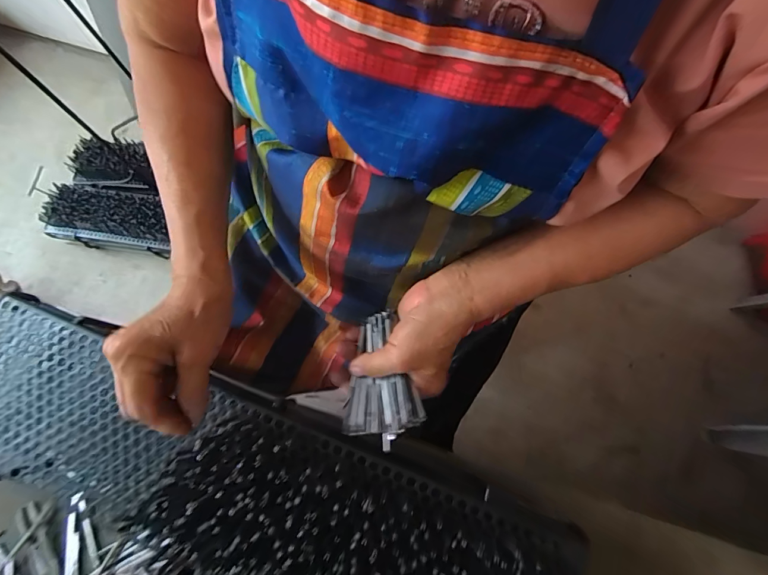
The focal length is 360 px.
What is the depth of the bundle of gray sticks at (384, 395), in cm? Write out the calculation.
Opposite edges: (389, 310), (365, 435)
Physical size: about 11.1 cm
Size in the image = sqrt((389 - 365)^2 + (435 - 310)^2) = 127 px
Depth = focal length * physical size / size in the image = 360 * 11.1 / 127 = 31.5 cm
